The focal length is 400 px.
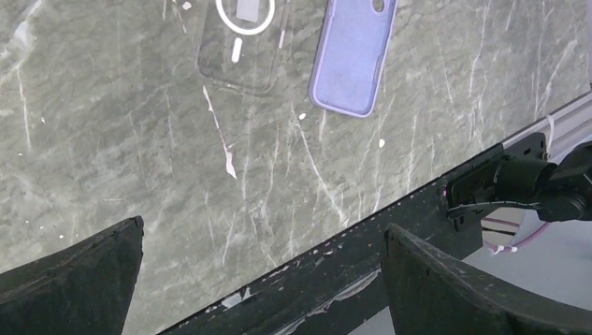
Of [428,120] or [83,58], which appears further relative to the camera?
[428,120]

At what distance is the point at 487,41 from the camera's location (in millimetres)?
518

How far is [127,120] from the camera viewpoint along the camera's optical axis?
0.317 meters

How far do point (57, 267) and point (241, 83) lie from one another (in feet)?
0.938

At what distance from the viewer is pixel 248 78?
0.364m

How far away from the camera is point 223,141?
0.360m

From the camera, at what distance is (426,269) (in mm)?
103

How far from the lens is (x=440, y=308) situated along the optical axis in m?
0.094

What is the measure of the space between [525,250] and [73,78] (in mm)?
633

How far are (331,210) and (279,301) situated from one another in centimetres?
10.9

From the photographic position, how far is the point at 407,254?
0.119 metres

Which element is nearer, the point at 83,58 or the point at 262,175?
the point at 83,58

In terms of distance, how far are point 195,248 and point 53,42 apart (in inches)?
7.81

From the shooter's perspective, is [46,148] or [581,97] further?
[581,97]

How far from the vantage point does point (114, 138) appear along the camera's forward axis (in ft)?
1.027

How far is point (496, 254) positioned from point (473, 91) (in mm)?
236

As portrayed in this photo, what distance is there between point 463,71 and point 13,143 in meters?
0.475

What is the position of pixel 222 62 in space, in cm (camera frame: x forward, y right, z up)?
(35.0, -6.4, 9.1)

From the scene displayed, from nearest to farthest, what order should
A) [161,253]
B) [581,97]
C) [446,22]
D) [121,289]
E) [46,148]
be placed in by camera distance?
[121,289] → [46,148] → [161,253] → [446,22] → [581,97]

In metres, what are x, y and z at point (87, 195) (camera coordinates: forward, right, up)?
(0.308, -0.164, -0.022)

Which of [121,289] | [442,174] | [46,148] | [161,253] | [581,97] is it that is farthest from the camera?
[581,97]

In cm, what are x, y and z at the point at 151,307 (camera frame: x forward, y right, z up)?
(34.5, -12.8, -12.3)

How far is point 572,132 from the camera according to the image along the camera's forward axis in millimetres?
643
